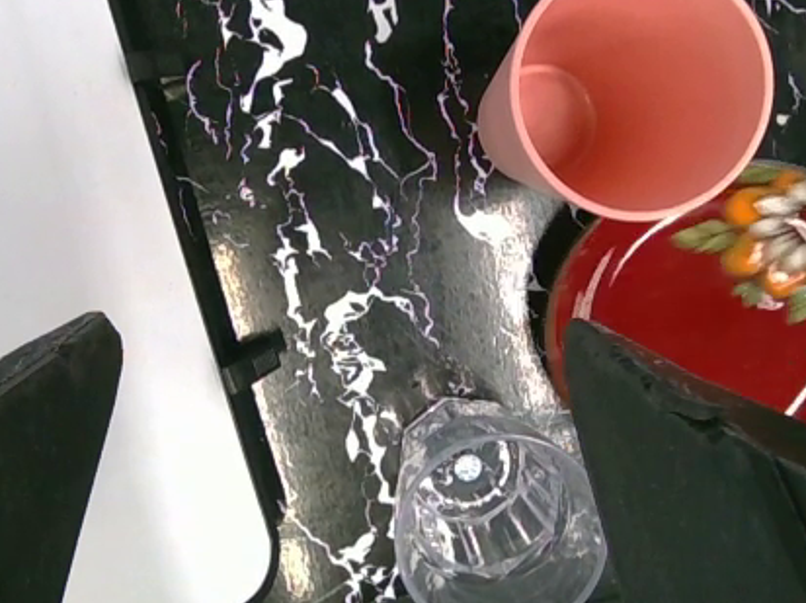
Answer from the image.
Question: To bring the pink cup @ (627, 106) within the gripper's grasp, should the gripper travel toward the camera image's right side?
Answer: yes

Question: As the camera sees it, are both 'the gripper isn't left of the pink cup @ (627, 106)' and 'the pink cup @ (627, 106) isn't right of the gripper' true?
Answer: no

